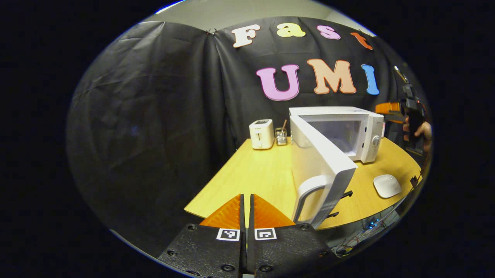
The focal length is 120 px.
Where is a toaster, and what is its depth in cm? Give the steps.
Pixel: (262, 134)
Edge pixels: (250, 136), (273, 133)
Apparent span = √((273 - 250)² + (136 - 133)²) = 23 px
Physical span ≈ 13.5 cm
Depth = focal length × physical span / apparent span = 120 × 13.5 / 23 = 70.4 cm
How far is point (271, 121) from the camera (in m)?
0.727
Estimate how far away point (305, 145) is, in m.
0.230
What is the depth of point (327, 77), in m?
0.585
